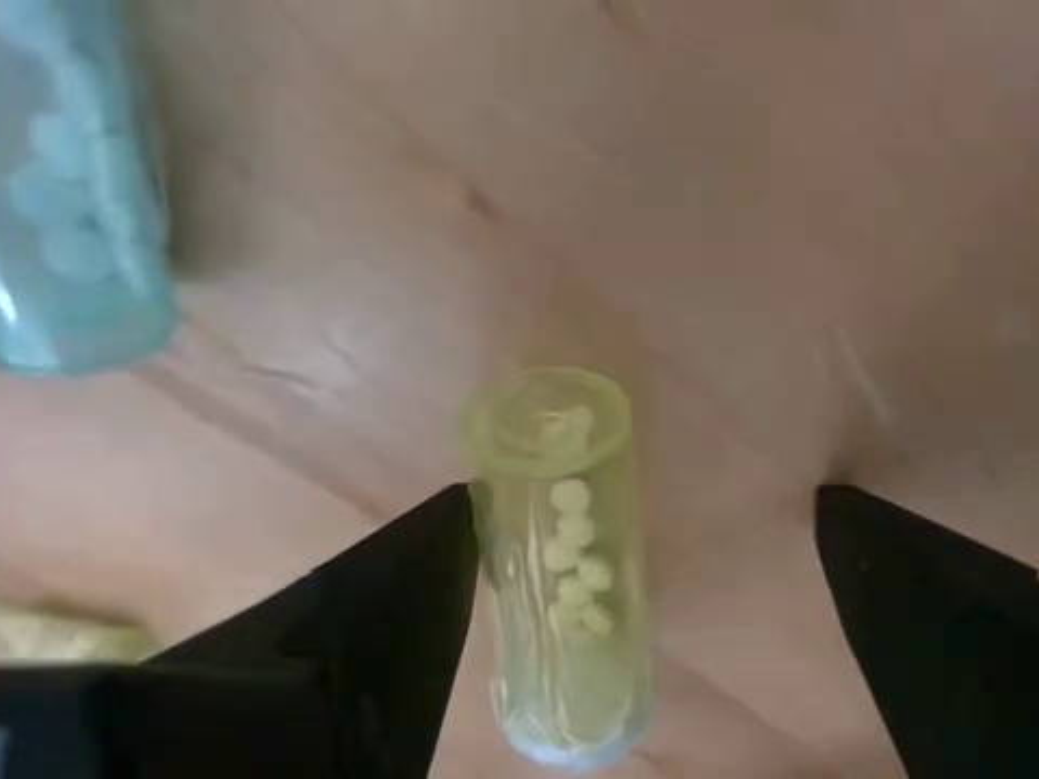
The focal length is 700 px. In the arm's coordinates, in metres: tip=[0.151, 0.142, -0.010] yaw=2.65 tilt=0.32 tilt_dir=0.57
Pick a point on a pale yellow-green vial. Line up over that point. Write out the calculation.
Pale yellow-green vial: pixel (559, 568)
Spot straight below the gripper: (660, 495)
Error right in the image ≈ -0.014 m
Error up in the image ≈ -0.002 m
Image right, in the arm's axes = (cos(yaw), sin(yaw)) = (cos(2.65), sin(2.65)) = (-0.882, 0.472)
Image up, in the arm's axes = (-sin(yaw), cos(yaw)) = (-0.472, -0.882)
Move = error right * image right + error up * image up = -0.014 * (-0.882, 0.472) + (-0.002) * (-0.472, -0.882) = (0.013, -0.005) m
New position = tip + move = (0.151, 0.142) + (0.013, -0.005) = (0.164, 0.137) m
Length of the move = sqrt(0.013^2 + (-0.005)^2) = 0.014 m
Lined up already (within 0.02 m)? 0.014 < 0.02, so yes
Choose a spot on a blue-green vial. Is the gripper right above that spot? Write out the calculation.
Blue-green vial: pixel (42, 182)
Spot straight below the gripper: (660, 495)
Error right in the image ≈ -0.066 m
Error up in the image ≈ 0.055 m
Image right, in the arm's axes = (cos(yaw), sin(yaw)) = (cos(2.65), sin(2.65)) = (-0.882, 0.472)
Image up, in the arm's axes = (-sin(yaw), cos(yaw)) = (-0.472, -0.882)
Move = error right * image right + error up * image up = -0.066 * (-0.882, 0.472) + 0.055 * (-0.472, -0.882) = (0.032, -0.080) m
New position = tip + move = (0.151, 0.142) + (0.032, -0.080) = (0.183, 0.062) m
Length of the move = sqrt(0.032^2 + (-0.080)^2) = 0.086 m
Lined up (within 0.02 m)? 0.086 >= 0.02, so no
